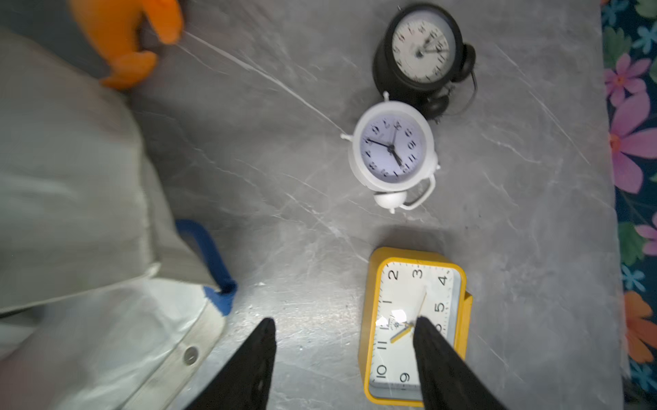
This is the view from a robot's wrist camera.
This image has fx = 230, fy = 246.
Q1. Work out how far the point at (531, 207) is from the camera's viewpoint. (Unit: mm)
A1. Around 284 mm.

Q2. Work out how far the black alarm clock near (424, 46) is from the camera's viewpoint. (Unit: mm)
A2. Around 214 mm.

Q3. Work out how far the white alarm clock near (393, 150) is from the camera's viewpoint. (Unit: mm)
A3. Around 230 mm.

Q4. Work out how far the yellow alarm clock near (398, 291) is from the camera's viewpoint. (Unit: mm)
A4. Around 233 mm.

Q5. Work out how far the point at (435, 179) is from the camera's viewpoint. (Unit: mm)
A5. Around 271 mm.

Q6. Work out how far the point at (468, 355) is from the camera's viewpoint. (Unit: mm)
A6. Around 282 mm.

